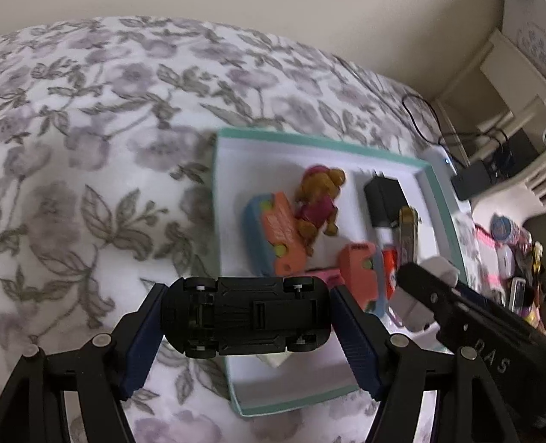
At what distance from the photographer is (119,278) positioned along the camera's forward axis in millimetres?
169

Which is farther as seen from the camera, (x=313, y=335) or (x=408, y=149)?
(x=408, y=149)

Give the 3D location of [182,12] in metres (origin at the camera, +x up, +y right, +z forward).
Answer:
(0.358, -0.144, 0.321)

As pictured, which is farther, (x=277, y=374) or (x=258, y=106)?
(x=258, y=106)

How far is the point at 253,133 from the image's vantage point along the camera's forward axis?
229 mm

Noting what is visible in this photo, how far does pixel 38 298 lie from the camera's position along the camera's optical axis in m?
0.136

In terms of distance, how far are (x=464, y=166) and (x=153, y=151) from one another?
21.35 inches

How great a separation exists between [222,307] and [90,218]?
0.155m

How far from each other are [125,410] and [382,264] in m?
0.243

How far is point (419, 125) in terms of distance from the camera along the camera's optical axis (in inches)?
16.29

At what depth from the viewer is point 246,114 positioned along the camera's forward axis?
0.890ft

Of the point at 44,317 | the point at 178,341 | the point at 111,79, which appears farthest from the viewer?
the point at 111,79

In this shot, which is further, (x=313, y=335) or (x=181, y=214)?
(x=181, y=214)

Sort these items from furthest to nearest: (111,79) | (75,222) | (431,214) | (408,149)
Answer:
(408,149) > (431,214) > (111,79) > (75,222)

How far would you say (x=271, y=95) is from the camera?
299mm

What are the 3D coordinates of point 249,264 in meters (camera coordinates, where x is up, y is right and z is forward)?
(-0.034, -0.019, 0.206)

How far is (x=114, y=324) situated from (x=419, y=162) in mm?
380

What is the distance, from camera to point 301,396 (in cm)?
17.0

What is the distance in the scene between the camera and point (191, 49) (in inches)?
11.67

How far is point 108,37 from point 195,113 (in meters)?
0.235

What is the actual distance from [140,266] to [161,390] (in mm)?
95

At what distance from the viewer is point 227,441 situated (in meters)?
0.145

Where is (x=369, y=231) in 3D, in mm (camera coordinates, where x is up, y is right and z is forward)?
(-11, 100, 260)
